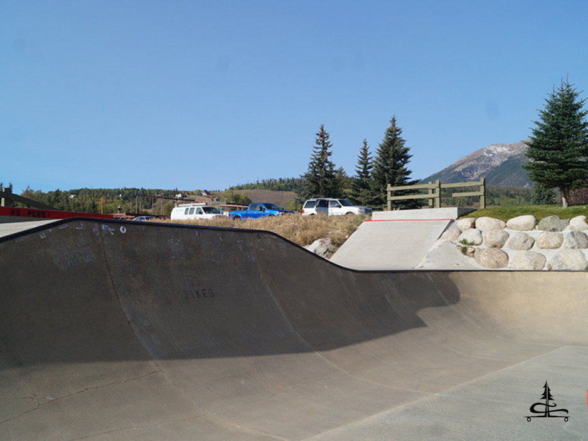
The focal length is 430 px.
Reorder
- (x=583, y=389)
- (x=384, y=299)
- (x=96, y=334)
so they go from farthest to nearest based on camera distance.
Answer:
(x=384, y=299) > (x=583, y=389) > (x=96, y=334)

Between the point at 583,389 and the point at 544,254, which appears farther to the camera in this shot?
the point at 544,254

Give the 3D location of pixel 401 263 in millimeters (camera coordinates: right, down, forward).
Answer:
(3383, 1357, 13379)

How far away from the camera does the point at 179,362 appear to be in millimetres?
4258

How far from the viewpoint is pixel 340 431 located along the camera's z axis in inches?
144

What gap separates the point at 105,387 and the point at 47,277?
122 cm

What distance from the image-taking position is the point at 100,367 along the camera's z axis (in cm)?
377

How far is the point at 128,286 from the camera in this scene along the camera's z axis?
15.2 feet

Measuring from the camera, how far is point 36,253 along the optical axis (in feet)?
13.3

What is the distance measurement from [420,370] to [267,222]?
50.3ft

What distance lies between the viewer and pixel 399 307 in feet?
26.0

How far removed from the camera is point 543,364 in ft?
20.3

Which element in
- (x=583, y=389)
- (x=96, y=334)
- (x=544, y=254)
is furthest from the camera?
(x=544, y=254)

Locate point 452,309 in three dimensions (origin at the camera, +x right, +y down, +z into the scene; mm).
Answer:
(3247, 1829, 8769)

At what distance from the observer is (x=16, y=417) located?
3.08 meters

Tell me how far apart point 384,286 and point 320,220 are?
11.0 meters

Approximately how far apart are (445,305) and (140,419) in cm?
693

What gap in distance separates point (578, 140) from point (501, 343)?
67.9ft

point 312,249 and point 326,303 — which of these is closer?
point 326,303

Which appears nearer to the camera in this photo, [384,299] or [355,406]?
[355,406]

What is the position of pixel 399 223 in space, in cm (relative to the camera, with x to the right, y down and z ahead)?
(408, 12, 1650)

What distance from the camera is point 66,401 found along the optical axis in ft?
11.1

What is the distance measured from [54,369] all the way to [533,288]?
9473mm
